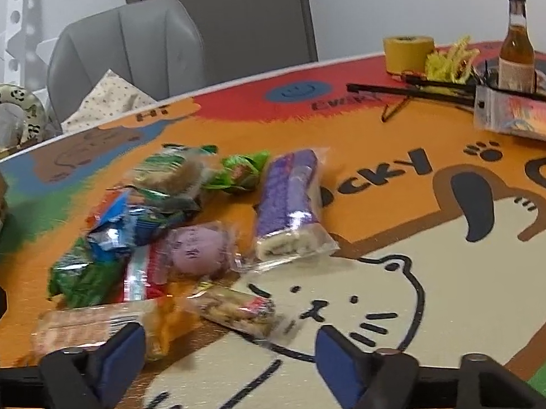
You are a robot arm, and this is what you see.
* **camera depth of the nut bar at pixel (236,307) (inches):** 9.4
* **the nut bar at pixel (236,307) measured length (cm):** 6.4
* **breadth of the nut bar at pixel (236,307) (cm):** 2.3
